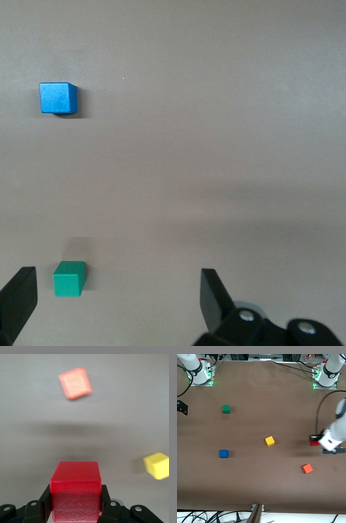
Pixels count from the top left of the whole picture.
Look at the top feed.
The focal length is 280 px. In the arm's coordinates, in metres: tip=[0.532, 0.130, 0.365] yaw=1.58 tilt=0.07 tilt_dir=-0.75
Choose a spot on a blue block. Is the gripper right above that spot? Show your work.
Blue block: pixel (57, 98)
Spot straight below the gripper: (141, 173)
Error right in the image ≈ -0.134 m
Error up in the image ≈ 0.135 m
Image right, in the arm's axes = (cos(yaw), sin(yaw)) = (cos(1.58), sin(1.58)) = (-0.009, 1.000)
Image up, in the arm's axes = (-sin(yaw), cos(yaw)) = (-1.000, -0.009)
Move = error right × image right + error up × image up = -0.134 × (-0.009, 1.000) + 0.135 × (-1.000, -0.009) = (-0.134, -0.135) m
Goal = tip + move = (0.532, 0.130) + (-0.134, -0.135) = (0.398, -0.005) m
Length of the move = √((-0.134)² + (-0.135)²) = 0.190 m
Lined up (within 0.02 m)? 0.190 ≥ 0.02, so no
